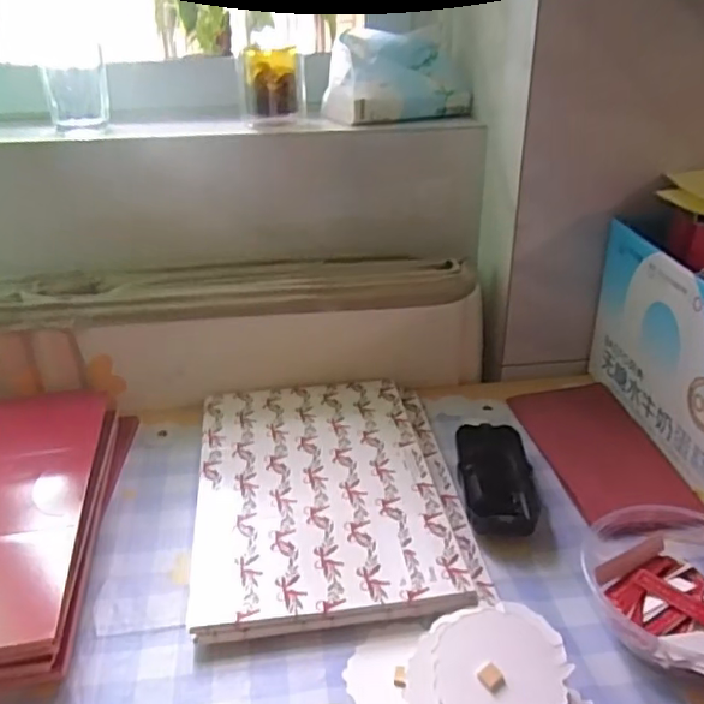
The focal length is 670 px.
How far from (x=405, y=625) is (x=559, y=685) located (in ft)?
0.313

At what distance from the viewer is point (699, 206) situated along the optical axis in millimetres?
530

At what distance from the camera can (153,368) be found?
61.1 centimetres

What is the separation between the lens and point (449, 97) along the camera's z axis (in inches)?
26.36

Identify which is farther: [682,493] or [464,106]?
[464,106]

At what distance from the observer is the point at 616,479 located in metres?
0.532

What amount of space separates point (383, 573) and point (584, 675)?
0.423 feet

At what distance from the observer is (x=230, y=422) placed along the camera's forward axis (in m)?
0.584

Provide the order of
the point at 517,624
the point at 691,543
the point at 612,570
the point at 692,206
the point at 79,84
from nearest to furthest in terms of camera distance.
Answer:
the point at 517,624 < the point at 612,570 < the point at 691,543 < the point at 692,206 < the point at 79,84

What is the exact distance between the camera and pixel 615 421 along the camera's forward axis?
599mm

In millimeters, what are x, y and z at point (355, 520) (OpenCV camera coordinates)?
(2, 119, 475)

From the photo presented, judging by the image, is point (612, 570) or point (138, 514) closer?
point (612, 570)

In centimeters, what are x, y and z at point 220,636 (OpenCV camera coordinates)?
(-7.7, 16.7, 39.7)

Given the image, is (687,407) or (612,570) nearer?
(612,570)

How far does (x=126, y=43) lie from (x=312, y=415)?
61.4 cm

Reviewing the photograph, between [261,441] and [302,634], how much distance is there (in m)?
0.183

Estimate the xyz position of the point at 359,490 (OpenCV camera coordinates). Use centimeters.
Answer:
(0.6, 10.4, 50.4)

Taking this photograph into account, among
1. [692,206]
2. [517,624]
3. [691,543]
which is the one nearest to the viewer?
[517,624]

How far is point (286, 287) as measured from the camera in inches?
24.11

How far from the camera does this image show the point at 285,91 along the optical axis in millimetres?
647

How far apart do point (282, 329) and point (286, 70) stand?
0.807 feet

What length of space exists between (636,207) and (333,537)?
401 mm

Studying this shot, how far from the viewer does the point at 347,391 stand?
628mm
